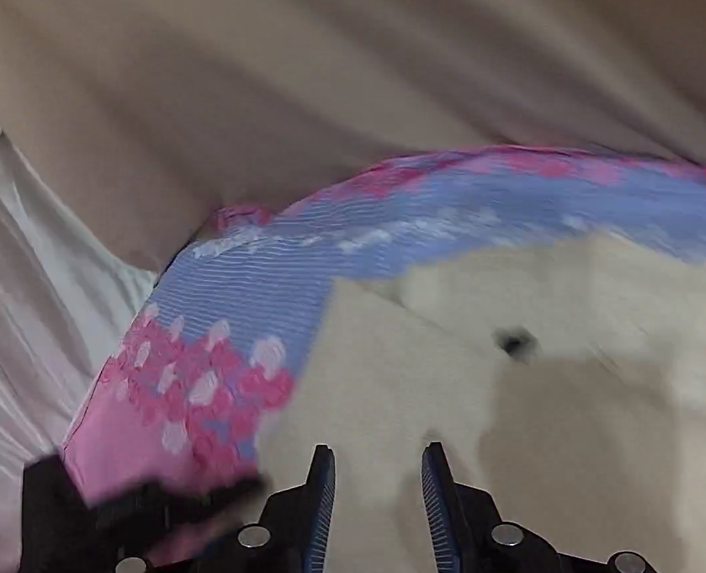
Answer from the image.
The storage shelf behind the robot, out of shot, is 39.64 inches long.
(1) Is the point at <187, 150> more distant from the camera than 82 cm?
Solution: No.
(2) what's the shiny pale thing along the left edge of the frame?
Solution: white satiny fabric
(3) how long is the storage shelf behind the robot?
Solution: 39.64 inches
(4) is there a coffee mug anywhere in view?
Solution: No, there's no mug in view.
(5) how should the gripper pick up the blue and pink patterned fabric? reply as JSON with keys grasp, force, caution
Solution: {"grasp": "pinch a free edge or fold between the jaws", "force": "gentle but firm enough not to slip", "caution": "lift slowly and avoid snagging other cloth"}
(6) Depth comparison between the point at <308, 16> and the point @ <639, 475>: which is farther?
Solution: the point at <308, 16>
